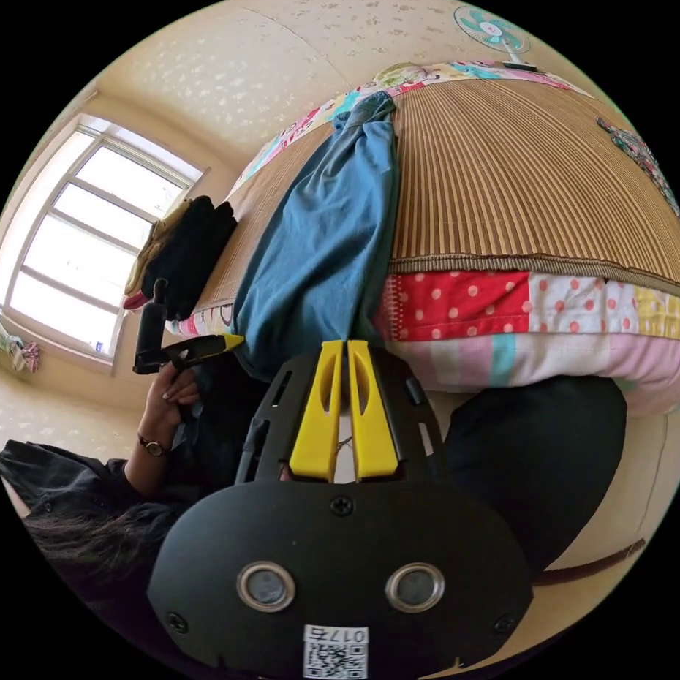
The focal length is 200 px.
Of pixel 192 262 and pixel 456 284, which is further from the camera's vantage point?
pixel 192 262

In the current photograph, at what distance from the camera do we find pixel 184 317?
584 millimetres

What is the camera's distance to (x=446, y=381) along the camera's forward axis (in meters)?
0.186

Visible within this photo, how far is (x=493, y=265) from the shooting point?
12.7cm

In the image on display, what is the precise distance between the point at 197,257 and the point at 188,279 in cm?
7.2

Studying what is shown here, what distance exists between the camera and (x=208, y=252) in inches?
21.03

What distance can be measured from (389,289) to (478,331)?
87mm

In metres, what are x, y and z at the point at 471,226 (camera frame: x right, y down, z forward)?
(0.116, -0.102, 0.145)

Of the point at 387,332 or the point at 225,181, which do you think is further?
the point at 225,181

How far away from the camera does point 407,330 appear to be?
18.1 centimetres

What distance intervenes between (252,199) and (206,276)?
0.326 m

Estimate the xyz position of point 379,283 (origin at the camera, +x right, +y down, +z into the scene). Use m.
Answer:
(0.034, -0.049, 0.173)

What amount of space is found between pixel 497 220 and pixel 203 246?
2.308ft

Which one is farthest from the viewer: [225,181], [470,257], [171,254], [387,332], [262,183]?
[225,181]

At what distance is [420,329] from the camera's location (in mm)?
173

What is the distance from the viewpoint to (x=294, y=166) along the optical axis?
495mm

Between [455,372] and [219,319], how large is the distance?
0.430 m

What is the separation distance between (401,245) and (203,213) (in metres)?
0.666

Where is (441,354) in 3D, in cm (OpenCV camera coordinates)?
(9.0, 1.2, 16.9)

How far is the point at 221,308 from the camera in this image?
38.9 centimetres

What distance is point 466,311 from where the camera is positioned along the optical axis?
147 millimetres

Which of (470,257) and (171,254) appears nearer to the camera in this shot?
(470,257)

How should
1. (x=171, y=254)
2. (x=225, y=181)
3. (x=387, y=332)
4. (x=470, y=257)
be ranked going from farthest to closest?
(x=225, y=181) → (x=171, y=254) → (x=387, y=332) → (x=470, y=257)
